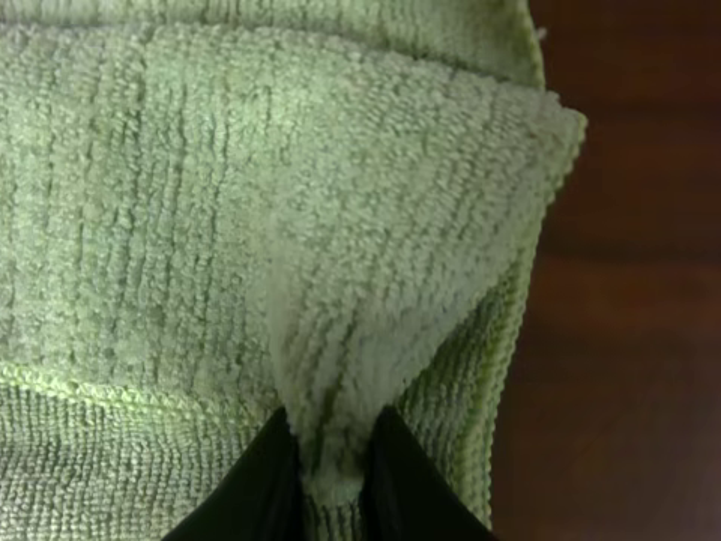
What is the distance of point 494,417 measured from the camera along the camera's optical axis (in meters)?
0.100

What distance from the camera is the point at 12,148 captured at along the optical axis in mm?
98

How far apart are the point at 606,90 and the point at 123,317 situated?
111 millimetres

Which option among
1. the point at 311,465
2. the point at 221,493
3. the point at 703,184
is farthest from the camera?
the point at 703,184

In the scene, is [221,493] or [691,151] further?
[691,151]

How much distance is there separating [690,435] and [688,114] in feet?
0.213

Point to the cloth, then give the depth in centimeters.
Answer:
[158, 226], 9.9 centimeters

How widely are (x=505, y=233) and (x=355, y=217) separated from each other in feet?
0.098

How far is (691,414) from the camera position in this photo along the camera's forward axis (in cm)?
10.0

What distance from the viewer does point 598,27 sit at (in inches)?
4.06

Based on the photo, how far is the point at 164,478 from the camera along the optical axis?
9.8 cm

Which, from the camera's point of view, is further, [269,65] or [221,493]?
[269,65]

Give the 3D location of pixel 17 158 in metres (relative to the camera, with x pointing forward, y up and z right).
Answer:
(0.098, 0.024, -0.073)

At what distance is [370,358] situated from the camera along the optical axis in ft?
0.305

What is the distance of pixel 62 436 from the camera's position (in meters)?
0.099

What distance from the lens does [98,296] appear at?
0.098 m

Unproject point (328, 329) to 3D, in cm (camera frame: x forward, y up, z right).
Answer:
(9.3, -1.1, -0.6)

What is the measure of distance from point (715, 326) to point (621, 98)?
5.0 centimetres
